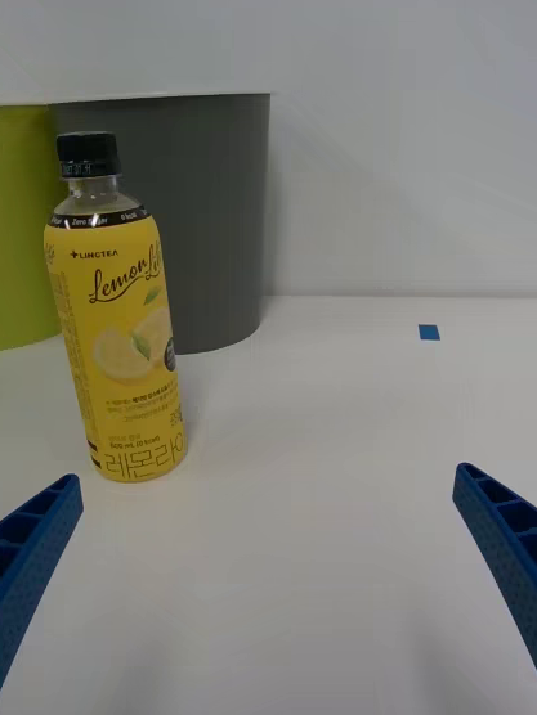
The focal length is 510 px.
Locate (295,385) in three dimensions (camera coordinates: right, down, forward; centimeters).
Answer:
(2.3, 2.3, 43.1)

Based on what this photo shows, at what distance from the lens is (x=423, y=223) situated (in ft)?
1.850

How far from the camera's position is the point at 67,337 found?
0.286 meters

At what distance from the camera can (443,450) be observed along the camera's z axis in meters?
0.345

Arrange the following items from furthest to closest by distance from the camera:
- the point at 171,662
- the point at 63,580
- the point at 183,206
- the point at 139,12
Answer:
the point at 139,12, the point at 183,206, the point at 63,580, the point at 171,662

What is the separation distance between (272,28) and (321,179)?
0.155 metres

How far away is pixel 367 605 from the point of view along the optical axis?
243 millimetres

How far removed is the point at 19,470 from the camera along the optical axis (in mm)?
343

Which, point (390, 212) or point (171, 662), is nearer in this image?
point (171, 662)

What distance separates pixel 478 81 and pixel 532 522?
511mm

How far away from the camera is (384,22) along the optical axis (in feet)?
1.564

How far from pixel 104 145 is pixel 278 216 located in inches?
13.52

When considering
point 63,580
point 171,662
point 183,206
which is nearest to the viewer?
point 171,662

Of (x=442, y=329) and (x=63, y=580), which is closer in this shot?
(x=63, y=580)

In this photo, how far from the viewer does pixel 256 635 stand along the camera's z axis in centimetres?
23.1

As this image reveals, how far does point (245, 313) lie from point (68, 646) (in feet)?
1.087

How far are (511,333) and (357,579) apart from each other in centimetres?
34.5

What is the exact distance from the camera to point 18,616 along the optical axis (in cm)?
10.2

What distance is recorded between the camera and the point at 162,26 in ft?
1.630

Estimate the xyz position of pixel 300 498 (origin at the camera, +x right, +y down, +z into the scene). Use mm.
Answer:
(20, 85, 310)

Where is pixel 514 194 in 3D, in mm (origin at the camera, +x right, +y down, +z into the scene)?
(266, -177, 540)

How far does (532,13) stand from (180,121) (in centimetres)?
35.8

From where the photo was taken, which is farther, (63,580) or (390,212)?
(390,212)
